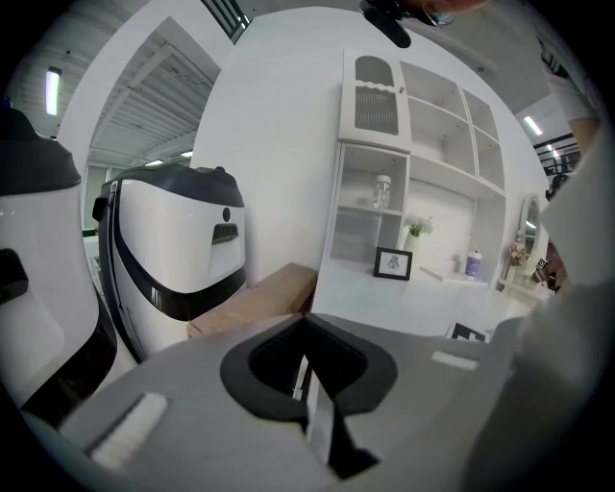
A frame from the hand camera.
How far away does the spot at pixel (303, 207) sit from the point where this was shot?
78.4 centimetres
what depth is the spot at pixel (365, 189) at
73.1 centimetres
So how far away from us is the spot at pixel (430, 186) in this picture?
66.1 centimetres
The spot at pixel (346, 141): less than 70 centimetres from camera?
Yes
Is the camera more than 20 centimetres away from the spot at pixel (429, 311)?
Yes
